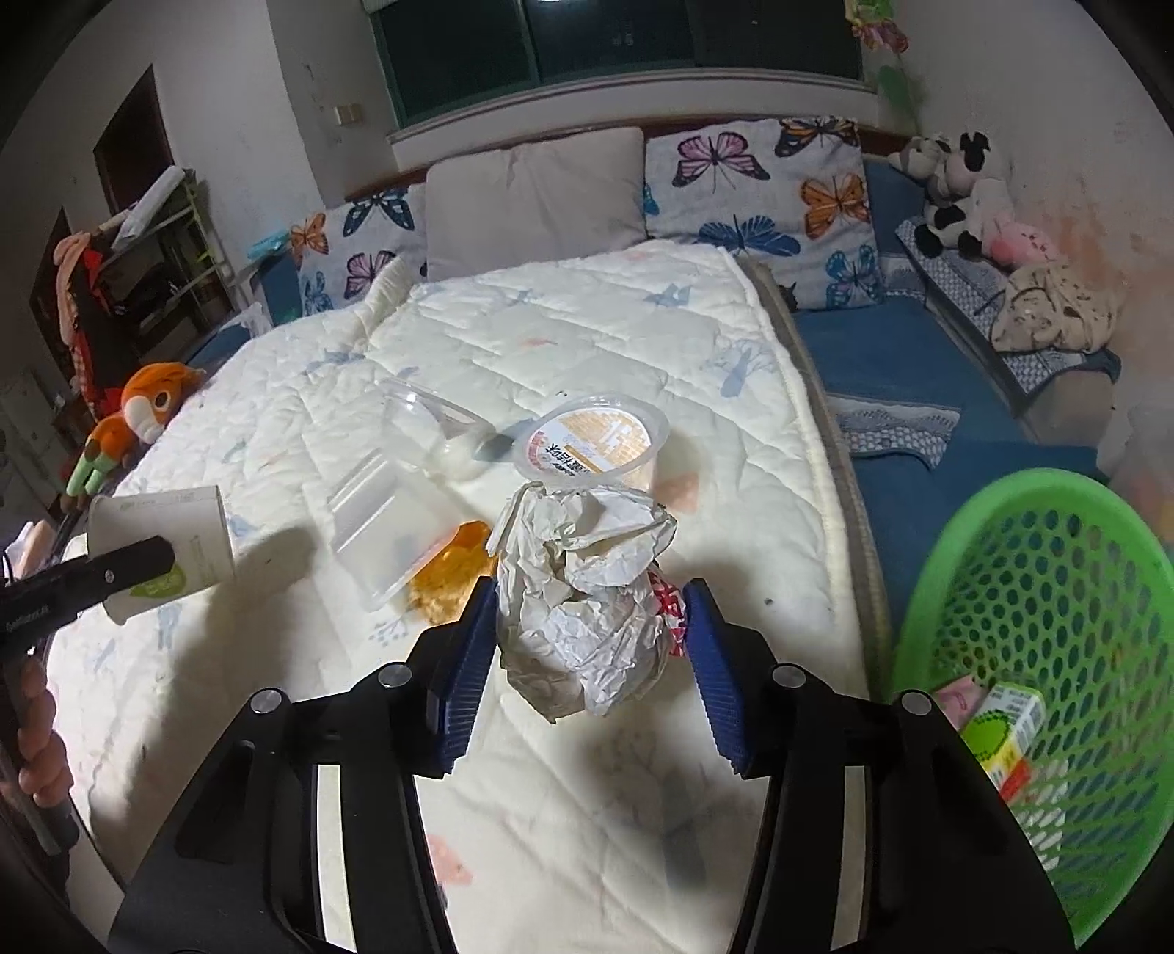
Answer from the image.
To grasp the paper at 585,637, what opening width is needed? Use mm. approximately 41 mm
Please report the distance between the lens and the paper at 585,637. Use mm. approximately 106 mm
